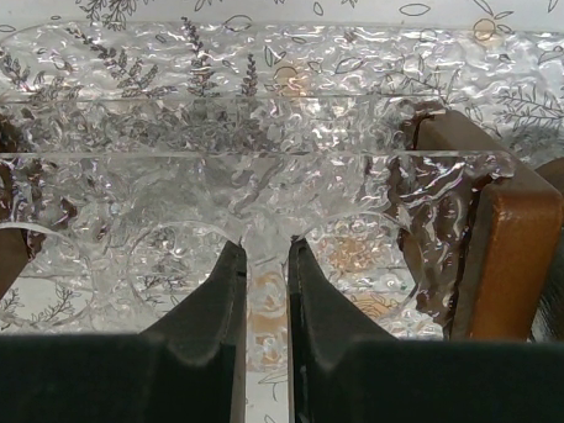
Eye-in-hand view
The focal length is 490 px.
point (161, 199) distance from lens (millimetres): 127
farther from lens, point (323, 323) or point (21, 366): point (323, 323)
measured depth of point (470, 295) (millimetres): 133
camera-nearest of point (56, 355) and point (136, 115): point (56, 355)
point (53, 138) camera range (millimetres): 173
